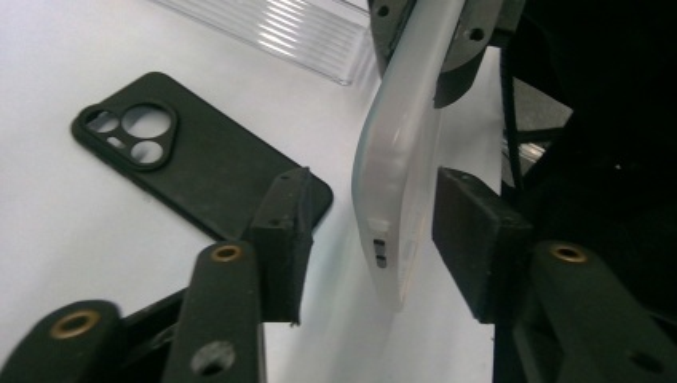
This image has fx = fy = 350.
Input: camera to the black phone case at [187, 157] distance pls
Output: about 0.227 m
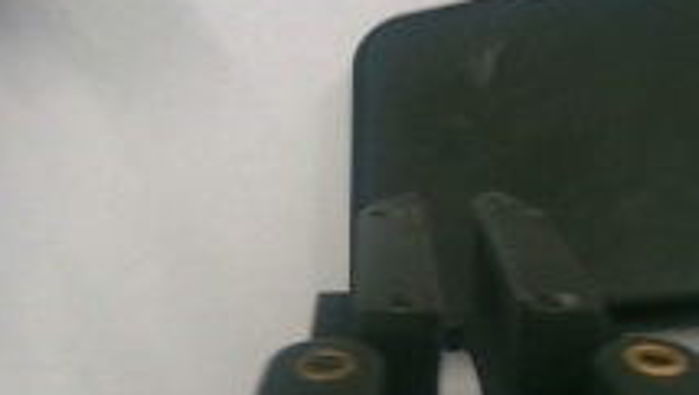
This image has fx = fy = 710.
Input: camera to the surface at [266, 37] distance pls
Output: about 0.192 m
